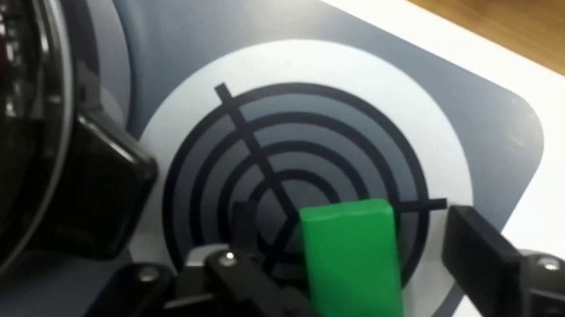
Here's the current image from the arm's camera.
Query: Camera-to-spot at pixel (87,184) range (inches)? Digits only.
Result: 4.5
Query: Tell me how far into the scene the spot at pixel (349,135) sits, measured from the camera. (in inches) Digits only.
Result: 6.5
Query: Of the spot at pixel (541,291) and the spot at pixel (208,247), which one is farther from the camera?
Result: spot at pixel (208,247)
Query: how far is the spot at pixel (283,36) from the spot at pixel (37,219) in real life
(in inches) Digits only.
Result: 3.6
